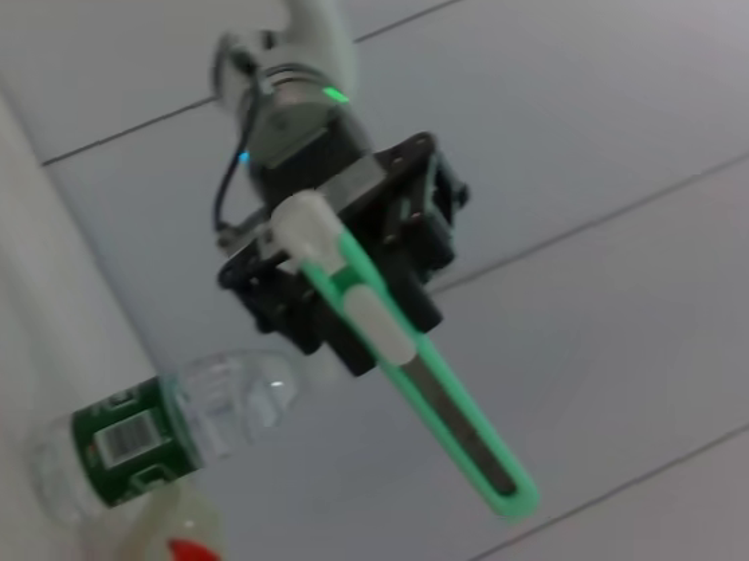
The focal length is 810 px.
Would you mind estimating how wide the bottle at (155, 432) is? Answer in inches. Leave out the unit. 2.2
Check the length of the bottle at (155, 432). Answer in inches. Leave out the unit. 6.0
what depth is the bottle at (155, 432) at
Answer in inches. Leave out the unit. 17.6
